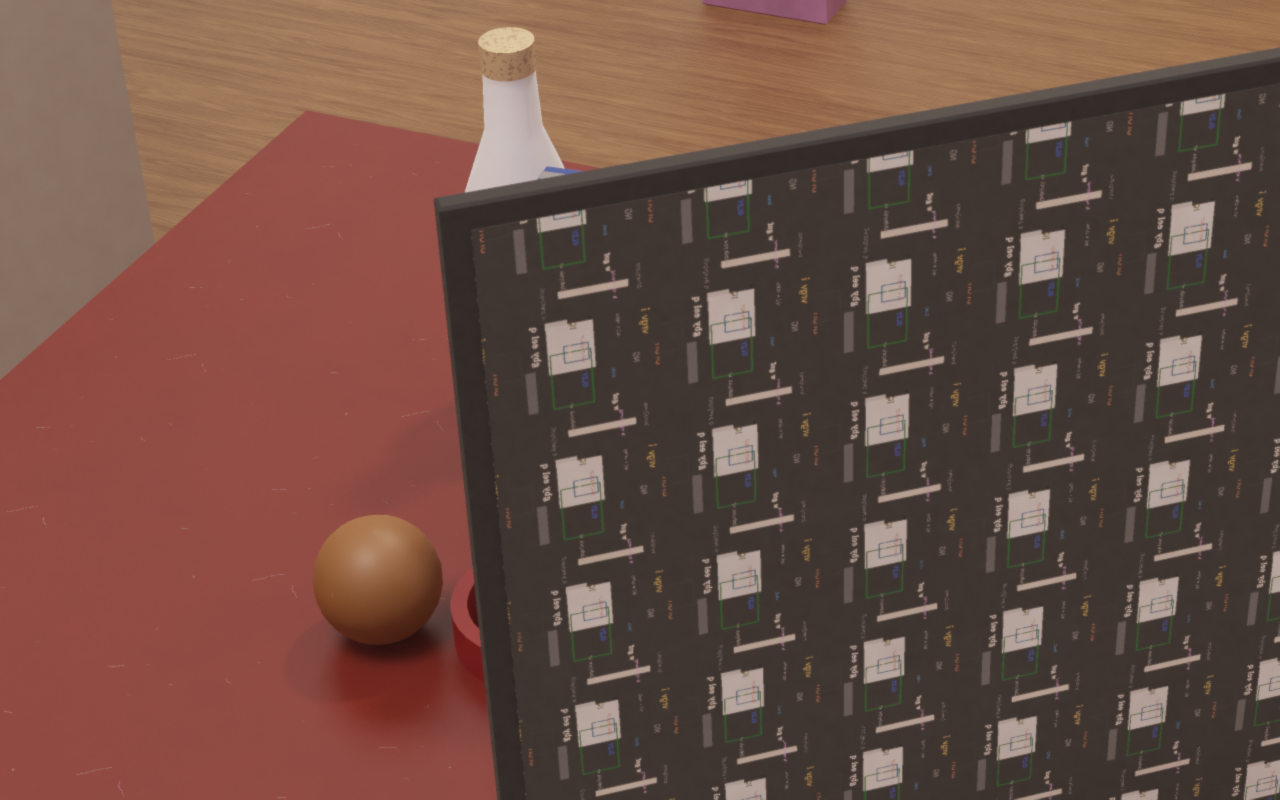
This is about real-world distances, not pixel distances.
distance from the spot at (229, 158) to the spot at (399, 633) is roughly 8 feet
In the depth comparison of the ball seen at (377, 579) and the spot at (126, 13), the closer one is the ball seen at (377, 579).
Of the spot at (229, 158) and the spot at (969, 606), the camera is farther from the spot at (229, 158).
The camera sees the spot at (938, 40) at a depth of 12 feet.
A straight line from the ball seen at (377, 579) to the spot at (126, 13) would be 9 feet long.
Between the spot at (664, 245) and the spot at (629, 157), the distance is 9 feet.
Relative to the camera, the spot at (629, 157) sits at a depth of 12 feet.
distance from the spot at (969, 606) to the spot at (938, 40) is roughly 10 feet
